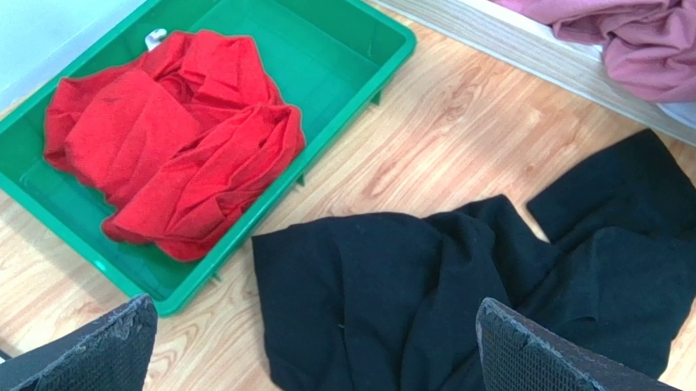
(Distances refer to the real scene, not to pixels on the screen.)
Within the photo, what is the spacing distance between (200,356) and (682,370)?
43.4cm

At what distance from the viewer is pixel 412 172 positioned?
1.865 feet

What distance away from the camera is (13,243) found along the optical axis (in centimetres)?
50.0

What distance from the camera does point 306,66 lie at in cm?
61.7

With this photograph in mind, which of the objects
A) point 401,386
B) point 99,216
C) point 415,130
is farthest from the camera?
point 415,130

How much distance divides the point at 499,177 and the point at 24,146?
471 millimetres

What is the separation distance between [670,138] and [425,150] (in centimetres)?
26.8

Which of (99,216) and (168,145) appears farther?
(99,216)

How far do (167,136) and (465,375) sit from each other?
0.321m

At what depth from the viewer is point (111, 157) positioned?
19.33 inches

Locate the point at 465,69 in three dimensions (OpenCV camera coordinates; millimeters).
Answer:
(130, -140, 635)

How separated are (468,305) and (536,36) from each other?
31.4 cm

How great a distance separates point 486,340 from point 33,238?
0.496m

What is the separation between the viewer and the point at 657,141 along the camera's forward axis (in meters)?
0.606

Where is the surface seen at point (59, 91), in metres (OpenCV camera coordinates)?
(-0.270, -0.097, 0.506)

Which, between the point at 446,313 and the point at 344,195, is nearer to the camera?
the point at 446,313

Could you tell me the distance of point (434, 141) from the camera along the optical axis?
0.588 meters

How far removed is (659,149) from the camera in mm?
601

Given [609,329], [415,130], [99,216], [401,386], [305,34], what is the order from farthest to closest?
[305,34], [415,130], [99,216], [609,329], [401,386]

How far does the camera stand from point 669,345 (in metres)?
0.475

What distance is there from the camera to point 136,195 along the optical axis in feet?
1.416

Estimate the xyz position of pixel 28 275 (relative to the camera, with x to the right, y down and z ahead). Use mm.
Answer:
(-298, 74, 487)

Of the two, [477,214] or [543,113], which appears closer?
[477,214]
